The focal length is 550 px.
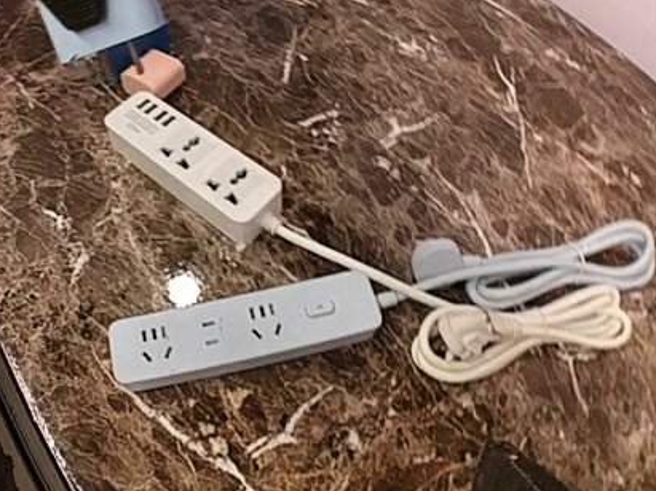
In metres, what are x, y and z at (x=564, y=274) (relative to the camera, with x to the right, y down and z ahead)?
(0.176, 0.024, 0.383)

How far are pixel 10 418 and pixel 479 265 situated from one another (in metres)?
0.340

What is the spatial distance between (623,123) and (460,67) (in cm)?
18.6

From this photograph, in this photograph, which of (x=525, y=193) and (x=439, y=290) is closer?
(x=439, y=290)

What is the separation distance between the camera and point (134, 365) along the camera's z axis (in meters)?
0.317

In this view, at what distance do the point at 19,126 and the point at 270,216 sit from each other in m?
0.256

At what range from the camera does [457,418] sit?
1.148 feet

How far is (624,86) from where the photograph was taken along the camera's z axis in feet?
1.789

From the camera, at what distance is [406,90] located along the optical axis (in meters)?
0.500

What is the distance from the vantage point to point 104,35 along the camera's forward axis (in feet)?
0.565

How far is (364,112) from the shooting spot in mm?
479

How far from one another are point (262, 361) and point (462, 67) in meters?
0.359

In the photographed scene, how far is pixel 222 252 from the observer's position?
0.395 meters

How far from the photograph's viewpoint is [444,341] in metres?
0.356

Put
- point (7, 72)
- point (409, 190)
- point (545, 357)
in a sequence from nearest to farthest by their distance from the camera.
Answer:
point (545, 357) → point (409, 190) → point (7, 72)

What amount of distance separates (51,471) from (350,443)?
19.2 centimetres

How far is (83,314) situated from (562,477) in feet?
1.155

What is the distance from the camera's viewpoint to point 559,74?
21.27 inches

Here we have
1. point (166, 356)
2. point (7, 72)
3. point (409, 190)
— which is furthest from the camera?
point (7, 72)

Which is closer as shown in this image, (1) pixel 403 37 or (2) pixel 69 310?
(2) pixel 69 310

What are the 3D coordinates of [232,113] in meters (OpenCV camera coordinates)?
(-0.083, -0.115, 0.464)

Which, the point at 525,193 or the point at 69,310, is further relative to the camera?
the point at 525,193

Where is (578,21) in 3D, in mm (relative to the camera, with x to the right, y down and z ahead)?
(323, -269, 602)
